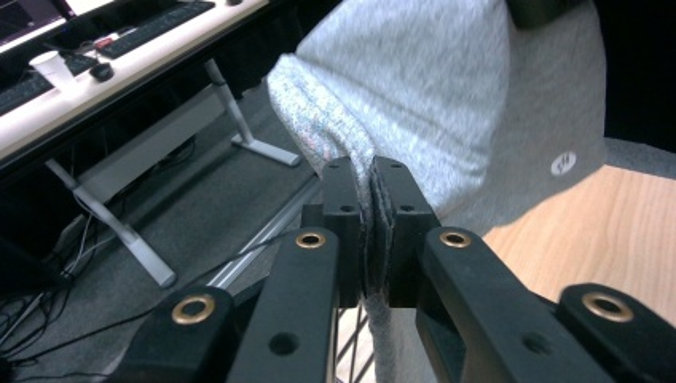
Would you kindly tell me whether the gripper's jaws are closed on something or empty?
The jaws are closed on a piece of fabric.
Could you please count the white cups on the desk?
There is one white cup on the desk.
Distance, the point @ column 447, row 104 to the spot at column 587, row 244? Answer in m. Format: JSON
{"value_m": 0.379}
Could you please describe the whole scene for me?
A dark gripper is pinching a piece of light grey fabric above a light wood-coloured surface. To the left, a desk with a white cup and keyboards on it stands over a dark grey carpeted floor. Some cables lie on the floor beneath the desk.
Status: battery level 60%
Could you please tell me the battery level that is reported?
It is 60%.
